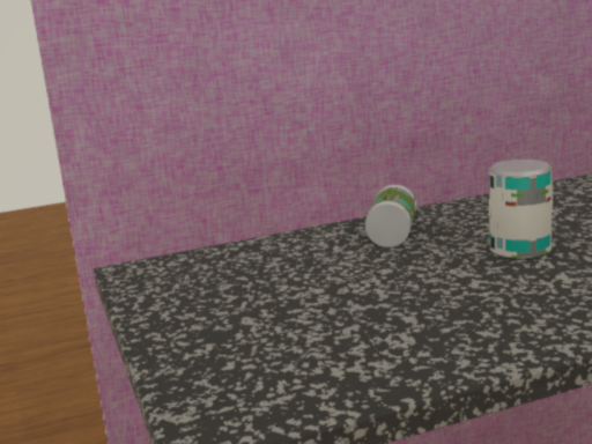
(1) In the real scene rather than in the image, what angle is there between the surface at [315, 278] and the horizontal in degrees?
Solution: 0°
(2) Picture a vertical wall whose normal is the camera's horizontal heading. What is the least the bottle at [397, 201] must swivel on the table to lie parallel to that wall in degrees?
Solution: 77°
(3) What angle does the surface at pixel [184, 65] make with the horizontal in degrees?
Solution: 90°
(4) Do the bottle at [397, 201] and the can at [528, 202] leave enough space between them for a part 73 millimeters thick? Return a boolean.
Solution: true
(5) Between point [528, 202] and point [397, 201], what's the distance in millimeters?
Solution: 181 millimeters
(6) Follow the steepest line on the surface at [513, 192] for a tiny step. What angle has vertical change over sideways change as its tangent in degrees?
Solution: 90°
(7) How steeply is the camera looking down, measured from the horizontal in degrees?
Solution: 17°
